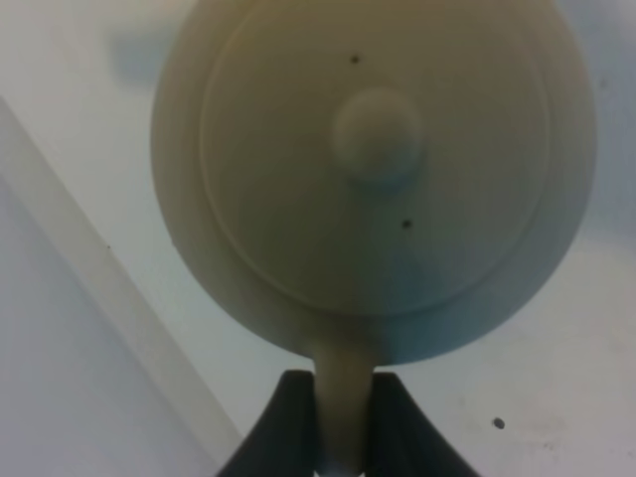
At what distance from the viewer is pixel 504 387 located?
0.875 feet

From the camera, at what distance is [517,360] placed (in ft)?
0.840

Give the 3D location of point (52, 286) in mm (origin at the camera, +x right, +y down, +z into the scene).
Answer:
(-142, 28, 329)

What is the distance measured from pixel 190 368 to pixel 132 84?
0.171m

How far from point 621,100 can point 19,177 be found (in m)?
0.277

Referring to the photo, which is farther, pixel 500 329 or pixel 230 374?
pixel 230 374

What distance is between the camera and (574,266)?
0.736 ft

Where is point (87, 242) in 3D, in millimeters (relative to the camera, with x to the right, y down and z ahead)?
(-121, 4, 321)

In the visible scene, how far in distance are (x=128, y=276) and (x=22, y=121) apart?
0.303 feet

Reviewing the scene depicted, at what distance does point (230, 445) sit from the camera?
1.261 ft

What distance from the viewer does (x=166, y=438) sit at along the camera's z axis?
377 mm

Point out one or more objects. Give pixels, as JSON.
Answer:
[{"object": "lid knob", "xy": [378, 134]}, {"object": "brown teapot", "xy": [378, 179]}]

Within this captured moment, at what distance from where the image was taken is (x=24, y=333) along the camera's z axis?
0.328m

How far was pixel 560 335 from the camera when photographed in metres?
0.243

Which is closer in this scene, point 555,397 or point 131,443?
point 555,397

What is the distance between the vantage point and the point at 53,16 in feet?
0.817

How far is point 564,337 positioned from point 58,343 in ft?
0.852
